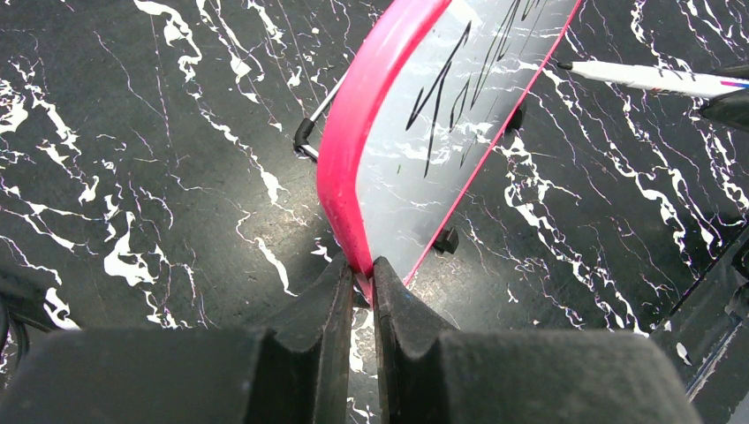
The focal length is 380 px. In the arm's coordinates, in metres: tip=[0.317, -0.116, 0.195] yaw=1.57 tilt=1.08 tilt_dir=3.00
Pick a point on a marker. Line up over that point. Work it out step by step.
Marker: at (706, 86)
Where the gripper would land: (309, 274)
Offset right in the image ≈ 0.159 m
Offset up in the image ≈ 0.083 m
Image right, in the arm's axes = (cos(yaw), sin(yaw)) = (cos(1.57), sin(1.57)) = (0.001, 1.000)
Image up, in the arm's axes = (-sin(yaw), cos(yaw)) = (-1.000, 0.001)
Move = offset right * image right + offset up * image up = 0.159 * (0.001, 1.000) + 0.083 * (-1.000, 0.001) = (-0.083, 0.159) m
Target = tip + move = (0.317, -0.116) + (-0.083, 0.159) = (0.234, 0.043) m
Distance to move = sqrt((-0.083)^2 + 0.159^2) = 0.179 m
Already lined up (within 0.02 m)? 0.179 >= 0.02, so no
